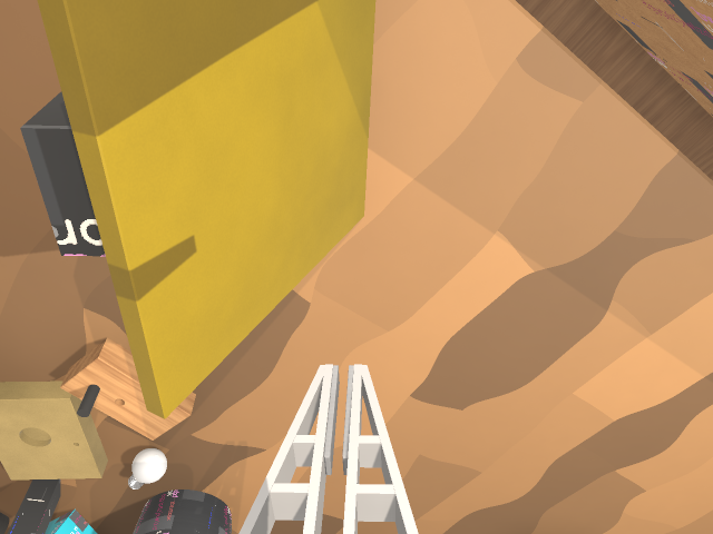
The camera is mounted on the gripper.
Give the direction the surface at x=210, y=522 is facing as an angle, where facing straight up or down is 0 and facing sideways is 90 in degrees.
85°
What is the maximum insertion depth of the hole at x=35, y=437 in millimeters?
5 millimetres
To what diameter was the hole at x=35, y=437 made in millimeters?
22 millimetres
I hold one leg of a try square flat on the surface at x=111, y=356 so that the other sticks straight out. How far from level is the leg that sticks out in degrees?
0°
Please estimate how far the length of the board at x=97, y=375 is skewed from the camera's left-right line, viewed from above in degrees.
50°
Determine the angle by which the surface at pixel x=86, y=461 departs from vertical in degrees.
89°
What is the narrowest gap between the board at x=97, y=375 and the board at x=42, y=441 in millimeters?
8 millimetres
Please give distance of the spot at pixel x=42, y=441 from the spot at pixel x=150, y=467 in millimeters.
81 millimetres
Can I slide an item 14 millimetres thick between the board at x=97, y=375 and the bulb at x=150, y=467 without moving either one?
Yes
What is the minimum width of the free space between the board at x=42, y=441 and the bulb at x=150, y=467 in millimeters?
20 millimetres
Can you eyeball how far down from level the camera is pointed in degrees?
54°
